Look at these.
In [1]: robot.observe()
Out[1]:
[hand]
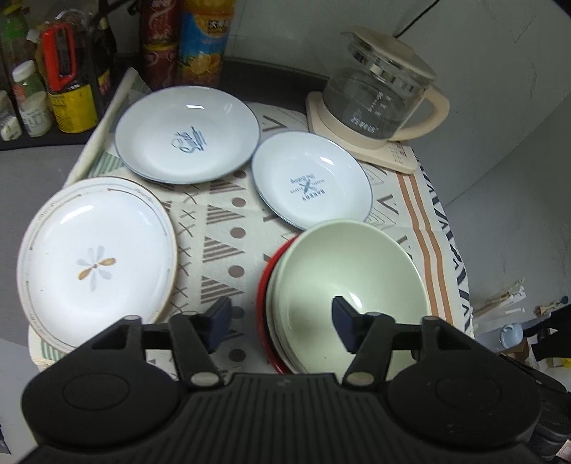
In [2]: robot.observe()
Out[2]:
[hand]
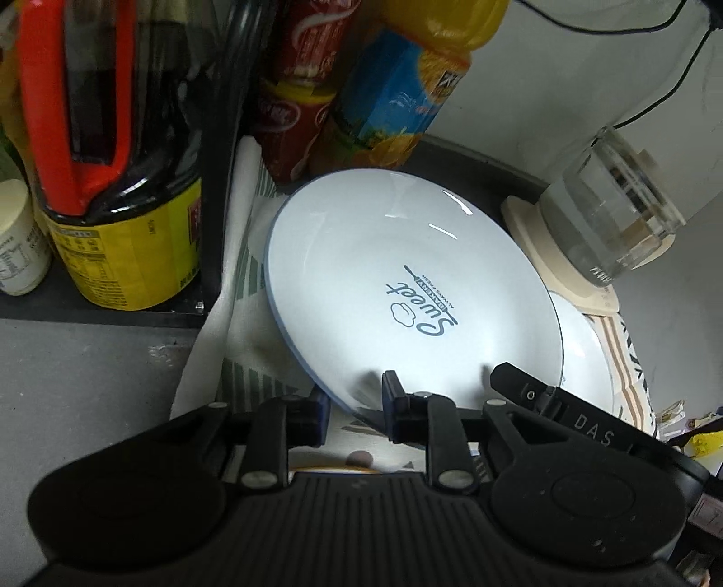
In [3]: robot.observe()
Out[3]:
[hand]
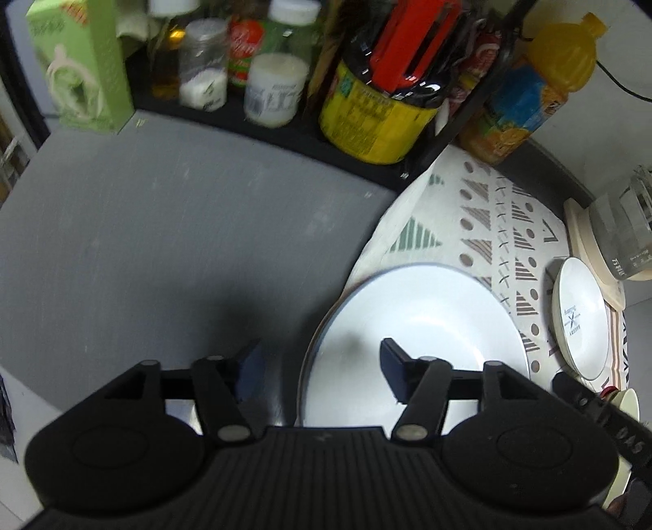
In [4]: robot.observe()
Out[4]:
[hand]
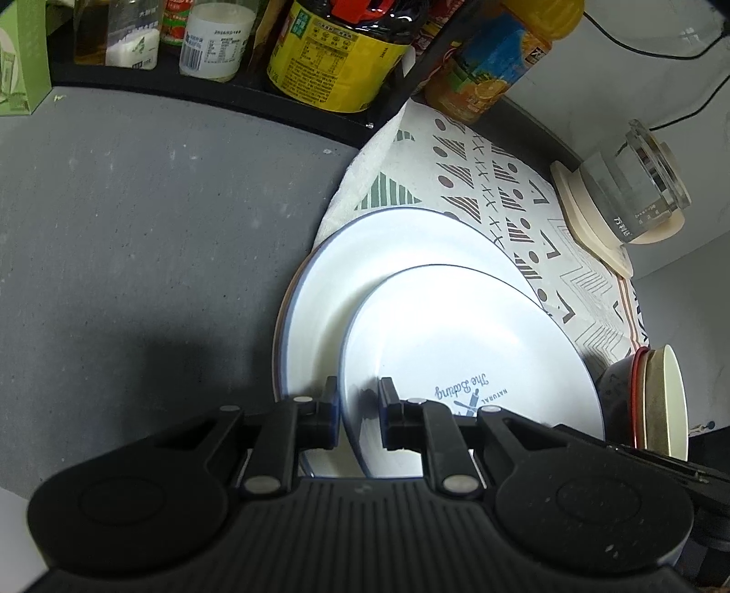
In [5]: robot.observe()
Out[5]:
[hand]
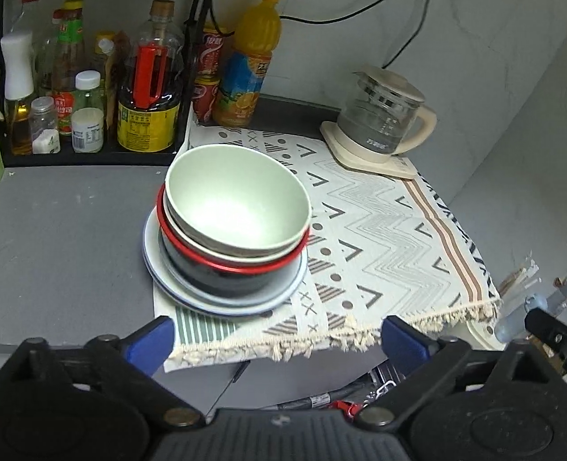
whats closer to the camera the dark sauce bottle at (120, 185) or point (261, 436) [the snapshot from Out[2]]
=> Point (261, 436) is the nearer one.
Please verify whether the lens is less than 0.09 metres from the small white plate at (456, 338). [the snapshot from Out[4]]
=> No.
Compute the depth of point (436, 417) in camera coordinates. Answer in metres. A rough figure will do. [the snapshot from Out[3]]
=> I'd estimate 0.07 metres.
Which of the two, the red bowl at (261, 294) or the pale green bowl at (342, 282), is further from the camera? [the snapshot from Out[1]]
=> The pale green bowl is more distant.
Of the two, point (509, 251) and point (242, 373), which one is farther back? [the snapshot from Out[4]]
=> Probably point (509, 251).
